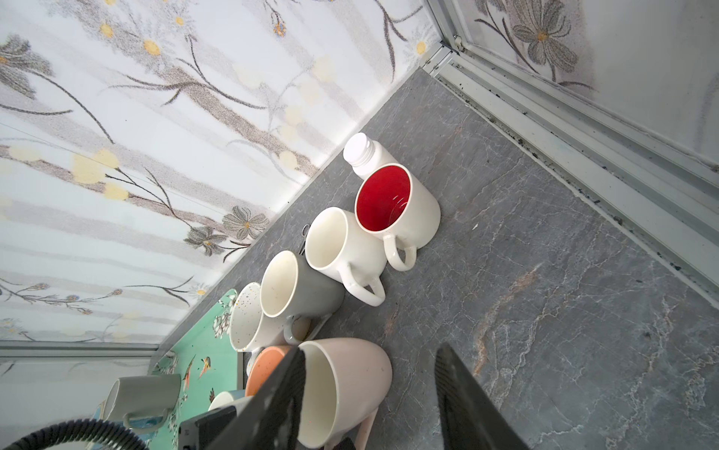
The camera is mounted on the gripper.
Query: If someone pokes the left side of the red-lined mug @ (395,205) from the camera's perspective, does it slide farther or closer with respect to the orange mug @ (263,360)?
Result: Farther.
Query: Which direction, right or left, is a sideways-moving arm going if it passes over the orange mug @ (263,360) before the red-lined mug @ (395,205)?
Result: Right.
